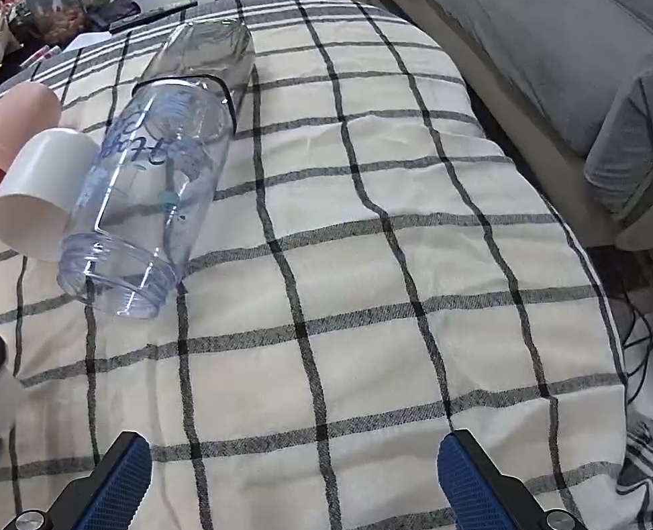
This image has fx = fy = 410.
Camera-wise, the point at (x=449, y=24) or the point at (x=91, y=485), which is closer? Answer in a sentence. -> Between the point at (x=449, y=24) and the point at (x=91, y=485), the one closer to the camera is the point at (x=91, y=485).
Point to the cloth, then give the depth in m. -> (x=355, y=266), 0.215 meters
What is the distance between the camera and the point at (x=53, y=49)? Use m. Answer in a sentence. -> The point at (x=53, y=49) lies at roughly 0.532 meters from the camera.
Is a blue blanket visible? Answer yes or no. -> No.
